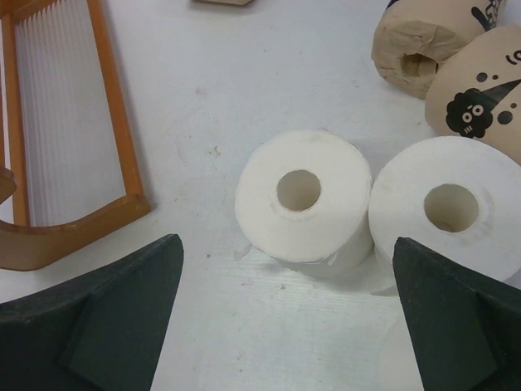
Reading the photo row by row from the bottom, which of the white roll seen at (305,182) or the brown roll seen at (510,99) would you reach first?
the white roll
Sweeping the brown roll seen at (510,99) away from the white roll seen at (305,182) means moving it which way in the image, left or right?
right
